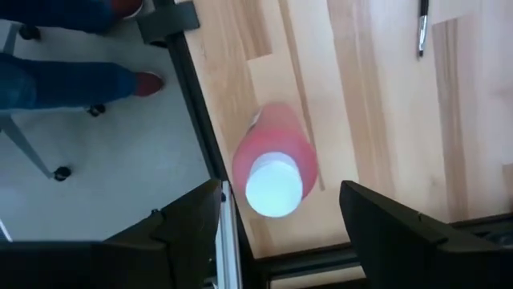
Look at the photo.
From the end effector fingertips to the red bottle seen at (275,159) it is 0.023 meters.
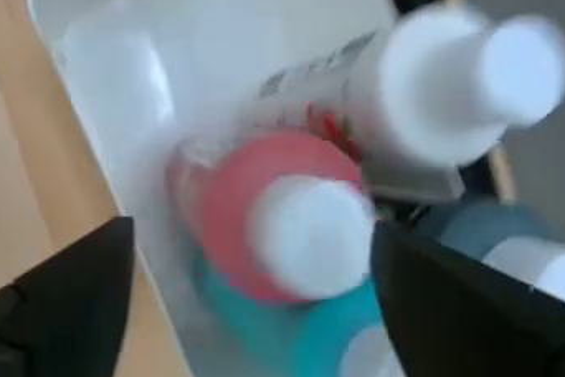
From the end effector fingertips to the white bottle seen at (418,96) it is 0.081 meters.
